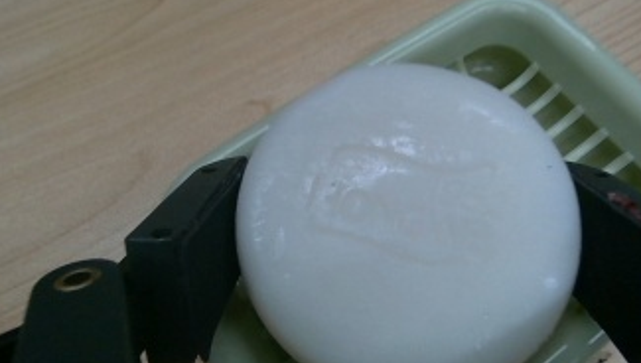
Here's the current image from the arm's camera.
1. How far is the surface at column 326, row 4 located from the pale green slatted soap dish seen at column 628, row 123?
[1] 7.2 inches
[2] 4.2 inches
2
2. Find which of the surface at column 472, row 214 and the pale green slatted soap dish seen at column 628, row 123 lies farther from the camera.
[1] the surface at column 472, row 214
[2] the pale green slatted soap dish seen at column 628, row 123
2
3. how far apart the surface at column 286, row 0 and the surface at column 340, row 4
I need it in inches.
0.8 inches
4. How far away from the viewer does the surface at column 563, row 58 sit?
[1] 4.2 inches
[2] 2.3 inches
1
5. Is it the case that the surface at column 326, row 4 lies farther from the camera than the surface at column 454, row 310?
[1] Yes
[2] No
1
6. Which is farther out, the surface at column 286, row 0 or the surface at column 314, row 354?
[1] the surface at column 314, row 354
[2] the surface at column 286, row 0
2
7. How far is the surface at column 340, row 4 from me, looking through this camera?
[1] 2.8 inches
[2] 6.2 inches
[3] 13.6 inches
2
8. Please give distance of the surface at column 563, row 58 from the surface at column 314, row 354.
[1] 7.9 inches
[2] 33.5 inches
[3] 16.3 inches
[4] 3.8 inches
4
